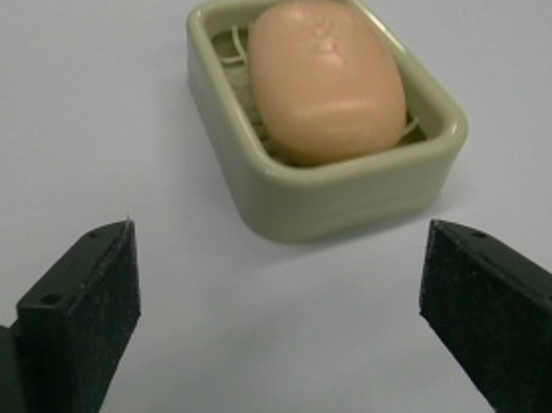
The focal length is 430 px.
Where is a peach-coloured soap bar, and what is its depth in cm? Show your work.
Location: (322, 70)
Opposite edges: (252, 93), (395, 64)
Size in pixels = sqrt((395 - 252)^2 + (93 - 64)^2) = 146 px
True size ≈ 5.4 cm
Distance = focal length * true size / size in pixels = 430 * 5.4 / 146 = 15.9 cm
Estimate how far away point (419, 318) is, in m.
0.144
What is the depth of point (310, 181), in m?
0.138
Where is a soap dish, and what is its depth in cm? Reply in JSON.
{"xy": [300, 203], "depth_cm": 14.4}
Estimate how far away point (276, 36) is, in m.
0.166
